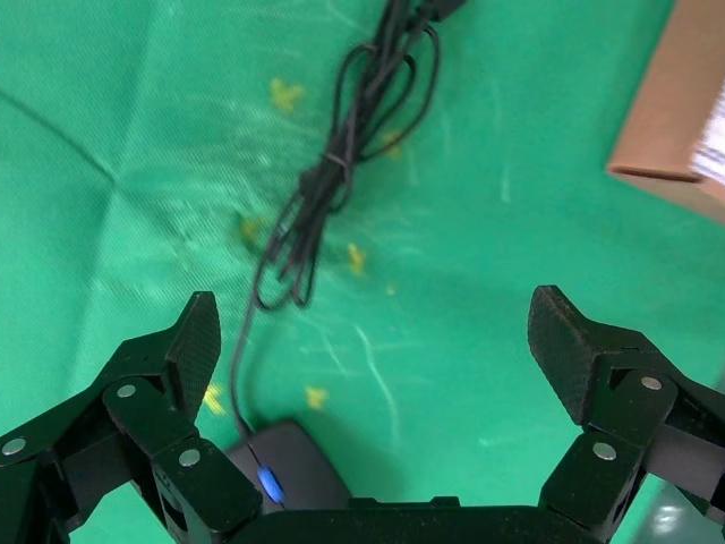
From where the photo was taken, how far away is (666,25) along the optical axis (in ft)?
0.88

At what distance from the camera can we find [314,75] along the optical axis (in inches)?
8.53

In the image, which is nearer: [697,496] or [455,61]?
[697,496]

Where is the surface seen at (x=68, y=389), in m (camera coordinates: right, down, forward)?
(-0.138, 0.055, 0.224)

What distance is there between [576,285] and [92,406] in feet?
0.89

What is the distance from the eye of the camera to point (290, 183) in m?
0.23

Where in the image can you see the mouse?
[295,465]

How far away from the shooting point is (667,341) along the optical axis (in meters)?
0.34

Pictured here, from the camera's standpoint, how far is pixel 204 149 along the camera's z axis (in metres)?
0.21

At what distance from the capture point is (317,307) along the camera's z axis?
9.82 inches

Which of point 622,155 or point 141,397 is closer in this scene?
point 141,397

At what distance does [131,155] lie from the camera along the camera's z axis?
8.04 inches

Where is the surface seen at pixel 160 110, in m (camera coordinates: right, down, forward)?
(-0.084, -0.067, 0.203)

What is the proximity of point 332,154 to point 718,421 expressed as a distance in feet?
0.57

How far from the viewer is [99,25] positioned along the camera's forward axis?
0.19 m

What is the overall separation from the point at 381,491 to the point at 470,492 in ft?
0.21

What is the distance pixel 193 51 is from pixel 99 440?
0.17m

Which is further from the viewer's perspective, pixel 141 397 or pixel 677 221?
pixel 677 221
